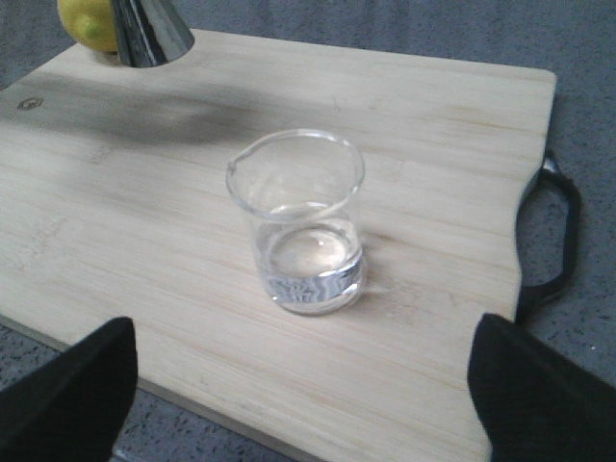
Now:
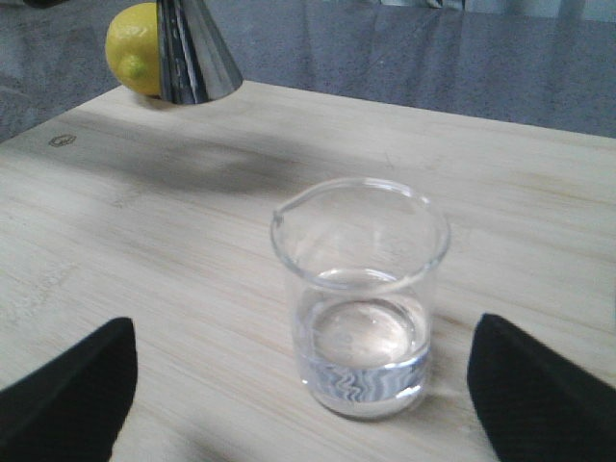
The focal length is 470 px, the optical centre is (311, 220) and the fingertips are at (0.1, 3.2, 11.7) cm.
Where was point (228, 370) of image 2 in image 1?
[206, 289]
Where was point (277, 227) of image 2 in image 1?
[232, 176]
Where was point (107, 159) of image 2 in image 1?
[76, 119]
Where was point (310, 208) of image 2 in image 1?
[257, 157]
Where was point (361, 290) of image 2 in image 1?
[302, 218]
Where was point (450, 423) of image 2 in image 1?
[379, 311]
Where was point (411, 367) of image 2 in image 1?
[345, 272]
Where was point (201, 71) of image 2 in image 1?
[155, 34]
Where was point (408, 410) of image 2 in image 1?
[348, 305]
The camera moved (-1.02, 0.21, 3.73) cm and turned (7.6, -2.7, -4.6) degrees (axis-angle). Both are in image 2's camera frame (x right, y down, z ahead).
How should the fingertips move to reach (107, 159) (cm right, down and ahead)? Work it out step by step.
Same point in image 1: (76, 119)
Lens distortion: small
Without the rotation = (76, 119) rotated by (-7.6, 2.7, 4.6) degrees = (114, 167)
Shift in y = 167 − 159 = 8 px, too small to triangulate
Depth by eye ≈ 30.7 cm
Right of the camera = (x − centre x) × depth / focal length = (107 − 311) × 30.7 / 470 = -13.3 cm
Down from the camera = (y − centre y) × depth / focal length = (159 − 220) × 30.7 / 470 = -4.0 cm
From the fingertips = (right, down, depth) − fingertips = (-13.3, -4.0, 30.7) − (0.1, 3.2, 11.7) = (-13.4, -7.2, 19.0) cm
Between the fingers? no
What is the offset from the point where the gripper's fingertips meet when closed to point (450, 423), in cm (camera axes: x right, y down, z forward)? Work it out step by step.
Same point in image 1: (379, 311)
Lens distortion: small
Without the rotation = (379, 311) rotated by (-7.6, 2.7, 4.6) degrees = (394, 385)
Shift in x = 394 − 450 = -56 px
Pixels from centre = 394 − 311 = 83 px
Depth = (focal length × move right − pixels from centre × move ahead) / shift = (470 × (-1.02) − 83 × 3.73) / (-56) = (-479.4 − 309.59) / (-56) = -788.99 / (-56) = 14.1 cm
Right of the camera = (x − centre x) × depth / focal length = (450 − 311) × 14.1 / 470 = 4.2 cm
Down from the camera = (y − centre y) × depth / focal length = (423 − 220) × 14.1 / 470 = 6.1 cm
From the fingertips = (right, down, depth) − fingertips = (4.2, 6.1, 14.1) − (0.1, 3.2, 11.7) = (4.1, 2.9, 2.4) cm
Between the fingers? no
